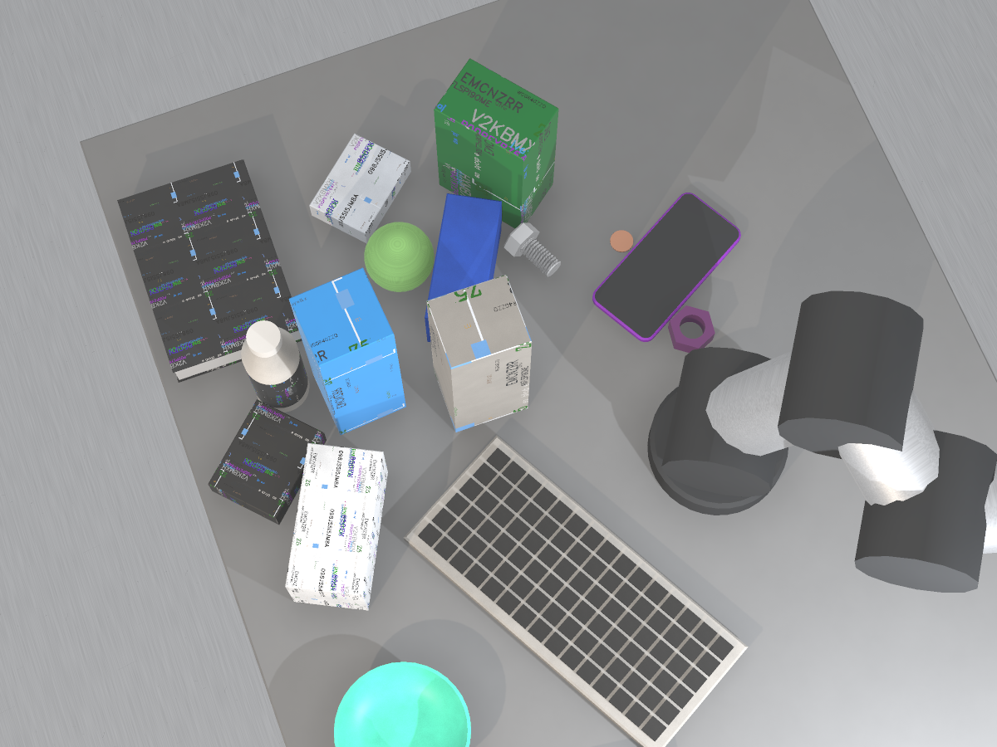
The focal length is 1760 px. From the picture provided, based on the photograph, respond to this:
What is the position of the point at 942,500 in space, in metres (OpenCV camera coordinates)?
(0.344, 0.099, 1.362)

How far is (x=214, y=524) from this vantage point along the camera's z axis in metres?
1.631

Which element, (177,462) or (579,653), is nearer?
(579,653)

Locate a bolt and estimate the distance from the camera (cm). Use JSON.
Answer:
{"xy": [531, 248], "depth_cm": 169.0}

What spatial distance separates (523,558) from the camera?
1.604 meters

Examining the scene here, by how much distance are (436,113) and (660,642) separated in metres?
0.516

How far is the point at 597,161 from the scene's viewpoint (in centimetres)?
174.4

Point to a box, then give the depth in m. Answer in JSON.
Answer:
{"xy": [496, 142], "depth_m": 1.566}

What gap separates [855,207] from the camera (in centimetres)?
172.9

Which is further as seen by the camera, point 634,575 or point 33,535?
point 33,535

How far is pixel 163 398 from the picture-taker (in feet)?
7.933

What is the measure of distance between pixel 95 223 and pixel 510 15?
92.7 centimetres

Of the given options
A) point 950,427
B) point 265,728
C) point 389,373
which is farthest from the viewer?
point 265,728

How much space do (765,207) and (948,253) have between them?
0.843m

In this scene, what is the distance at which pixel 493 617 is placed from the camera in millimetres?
1601

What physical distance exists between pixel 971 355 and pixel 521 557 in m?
0.476

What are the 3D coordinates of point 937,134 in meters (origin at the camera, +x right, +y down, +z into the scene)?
(0.634, -0.345, 2.542)

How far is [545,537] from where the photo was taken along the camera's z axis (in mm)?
1613

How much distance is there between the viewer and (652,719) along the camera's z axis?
5.118ft
